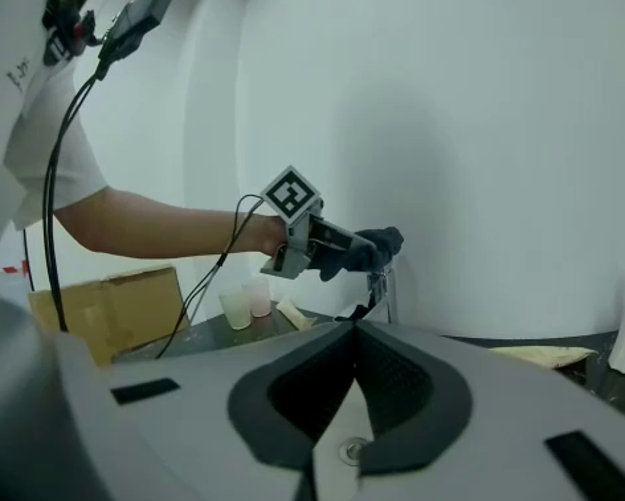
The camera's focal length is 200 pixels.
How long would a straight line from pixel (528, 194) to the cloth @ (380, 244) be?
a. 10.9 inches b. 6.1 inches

a.

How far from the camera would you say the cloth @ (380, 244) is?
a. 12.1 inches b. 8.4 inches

a.

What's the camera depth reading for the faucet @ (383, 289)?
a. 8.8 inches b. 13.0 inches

b.

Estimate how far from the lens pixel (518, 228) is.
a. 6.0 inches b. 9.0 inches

b.

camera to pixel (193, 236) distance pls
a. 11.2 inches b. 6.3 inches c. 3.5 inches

a.

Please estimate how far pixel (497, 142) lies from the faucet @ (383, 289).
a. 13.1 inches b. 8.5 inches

a.

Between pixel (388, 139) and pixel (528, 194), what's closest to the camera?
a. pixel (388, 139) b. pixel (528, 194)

b.

